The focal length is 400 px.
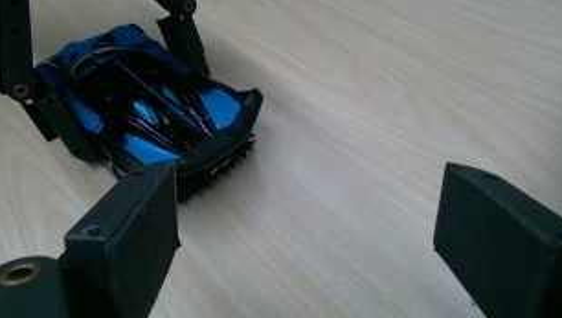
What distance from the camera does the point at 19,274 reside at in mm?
63

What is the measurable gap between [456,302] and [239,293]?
8.1 cm

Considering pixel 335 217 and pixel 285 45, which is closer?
pixel 335 217

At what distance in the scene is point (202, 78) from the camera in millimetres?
194

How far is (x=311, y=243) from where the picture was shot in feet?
0.546

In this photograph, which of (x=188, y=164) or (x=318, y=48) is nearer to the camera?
(x=188, y=164)

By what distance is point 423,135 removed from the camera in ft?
0.670

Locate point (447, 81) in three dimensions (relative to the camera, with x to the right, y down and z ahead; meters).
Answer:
(0.095, -0.044, 0.230)

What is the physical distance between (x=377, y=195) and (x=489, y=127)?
75 mm

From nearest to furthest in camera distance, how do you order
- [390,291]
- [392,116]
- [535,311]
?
[535,311] → [390,291] → [392,116]

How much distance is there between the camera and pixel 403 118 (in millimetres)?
212

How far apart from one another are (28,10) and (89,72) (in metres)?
0.050

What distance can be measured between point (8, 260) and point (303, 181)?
0.132 m

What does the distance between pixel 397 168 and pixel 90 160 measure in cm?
14.8

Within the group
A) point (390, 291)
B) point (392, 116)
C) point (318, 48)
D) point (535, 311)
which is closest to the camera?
point (535, 311)

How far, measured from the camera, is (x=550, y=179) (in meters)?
0.184

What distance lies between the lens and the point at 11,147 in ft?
0.673

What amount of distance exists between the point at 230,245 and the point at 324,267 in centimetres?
4.0

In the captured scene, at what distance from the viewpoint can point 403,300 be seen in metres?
0.151

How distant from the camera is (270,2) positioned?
29.2cm

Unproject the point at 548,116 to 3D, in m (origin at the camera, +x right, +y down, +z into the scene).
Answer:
(0.138, -0.022, 0.210)

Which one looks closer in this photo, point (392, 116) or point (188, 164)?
point (188, 164)

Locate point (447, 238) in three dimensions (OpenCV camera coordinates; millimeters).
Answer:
(40, 19, 98)
